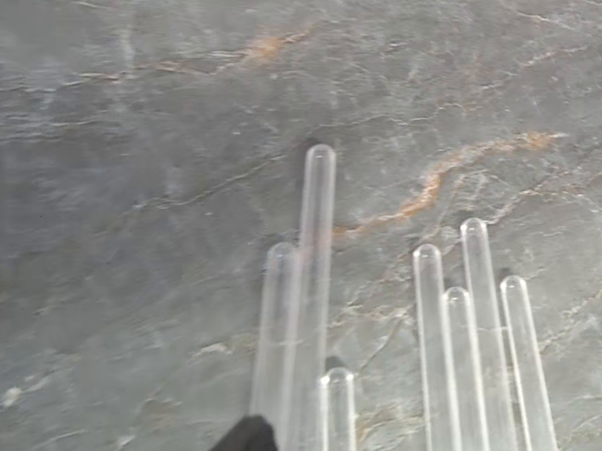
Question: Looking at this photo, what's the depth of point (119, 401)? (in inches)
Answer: 10.0

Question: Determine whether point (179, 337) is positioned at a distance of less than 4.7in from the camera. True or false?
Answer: false

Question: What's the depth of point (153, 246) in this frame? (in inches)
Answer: 10.5

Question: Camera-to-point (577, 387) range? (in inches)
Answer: 10.7

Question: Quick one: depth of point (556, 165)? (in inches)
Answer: 11.6

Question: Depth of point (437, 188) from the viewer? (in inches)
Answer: 11.2

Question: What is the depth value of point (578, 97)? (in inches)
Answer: 12.0

